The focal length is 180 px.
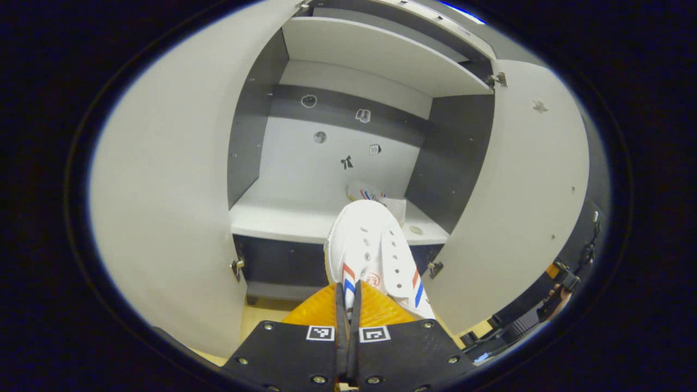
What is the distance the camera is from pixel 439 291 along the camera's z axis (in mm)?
427

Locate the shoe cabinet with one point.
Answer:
(332, 163)

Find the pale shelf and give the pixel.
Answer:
(283,212)

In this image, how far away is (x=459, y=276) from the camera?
0.382 meters

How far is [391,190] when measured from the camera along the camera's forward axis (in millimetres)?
601

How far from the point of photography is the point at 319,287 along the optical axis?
37.0 cm

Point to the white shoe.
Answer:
[373, 256]
